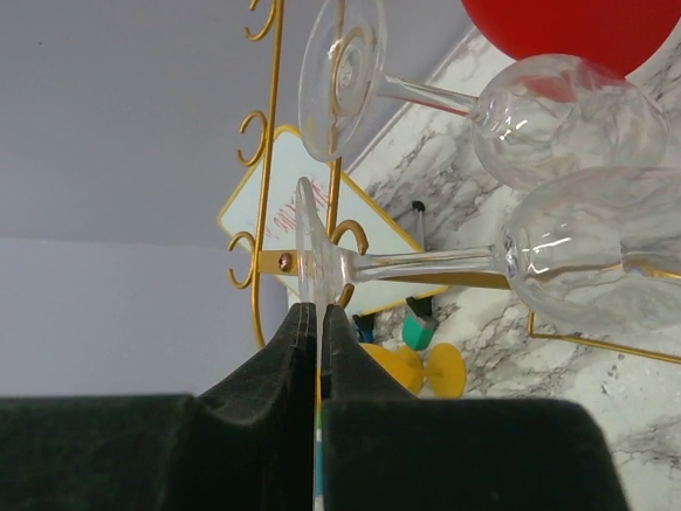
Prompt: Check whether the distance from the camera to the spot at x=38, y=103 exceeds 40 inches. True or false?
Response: False.

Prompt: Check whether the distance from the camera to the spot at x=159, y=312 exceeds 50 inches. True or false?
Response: False.

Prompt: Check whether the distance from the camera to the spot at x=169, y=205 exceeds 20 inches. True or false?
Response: True.

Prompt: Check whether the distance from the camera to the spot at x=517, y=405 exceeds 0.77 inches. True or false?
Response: True.

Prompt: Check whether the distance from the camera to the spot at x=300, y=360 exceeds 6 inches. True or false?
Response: False.

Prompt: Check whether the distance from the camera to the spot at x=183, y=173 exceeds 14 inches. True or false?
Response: True.

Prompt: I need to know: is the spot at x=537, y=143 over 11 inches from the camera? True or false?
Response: False.

